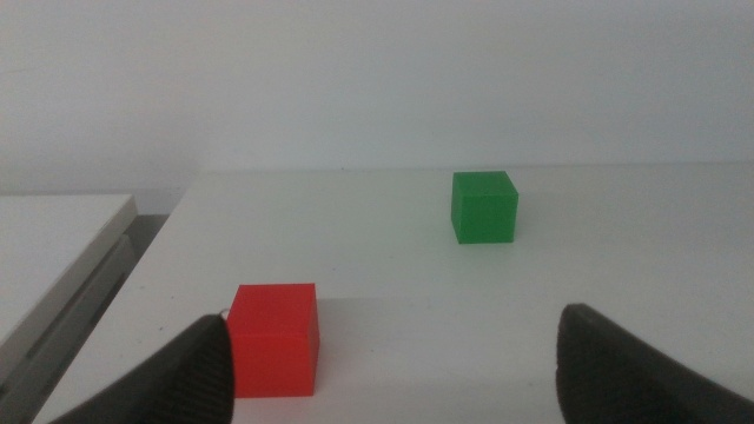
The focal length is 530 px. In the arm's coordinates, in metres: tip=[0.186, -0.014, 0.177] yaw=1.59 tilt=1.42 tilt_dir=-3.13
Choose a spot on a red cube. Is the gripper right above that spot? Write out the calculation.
Red cube: pixel (273, 337)
Going straight down, the gripper lands: below the image
Offset right in the image: about -0.062 m
Offset up in the image: about 0.152 m
Image right, in the arm's axes = (cos(yaw), sin(yaw)) = (cos(1.59), sin(1.59)) = (-0.019, 1.000)
Image up, in the arm's axes = (-sin(yaw), cos(yaw)) = (-1.000, -0.019)
Move = offset right * image right + offset up * image up = -0.062 * (-0.019, 1.000) + 0.152 * (-1.000, -0.019) = (-0.151, -0.065) m
Goal = tip + move = (0.186, -0.014) + (-0.151, -0.065) = (0.035, -0.079) m
Distance to move = sqrt((-0.151)^2 + (-0.065)^2) = 0.164 m
Lined up (within 0.02 m)? 0.164 >= 0.02, so no
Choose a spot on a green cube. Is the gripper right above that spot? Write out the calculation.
Green cube: pixel (483, 206)
Going straight down, the gripper lands: below the image
Offset right in the image: about 0.098 m
Offset up in the image: about 0.337 m
Image right, in the arm's axes = (cos(yaw), sin(yaw)) = (cos(1.59), sin(1.59)) = (-0.019, 1.000)
Image up, in the arm's axes = (-sin(yaw), cos(yaw)) = (-1.000, -0.019)
Move = offset right * image right + offset up * image up = 0.098 * (-0.019, 1.000) + 0.337 * (-1.000, -0.019) = (-0.339, 0.092) m
Goal = tip + move = (0.186, -0.014) + (-0.339, 0.092) = (-0.153, 0.078) m
Distance to move = sqrt((-0.339)^2 + 0.092^2) = 0.351 m
Lined up (within 0.02 m)? 0.351 >= 0.02, so no
